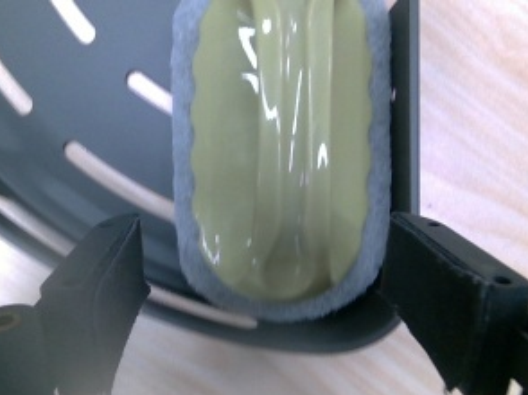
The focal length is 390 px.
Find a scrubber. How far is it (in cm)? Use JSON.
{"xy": [281, 79], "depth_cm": 12.4}
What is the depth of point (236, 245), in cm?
13.5
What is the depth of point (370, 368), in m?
0.174
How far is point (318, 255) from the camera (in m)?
0.131
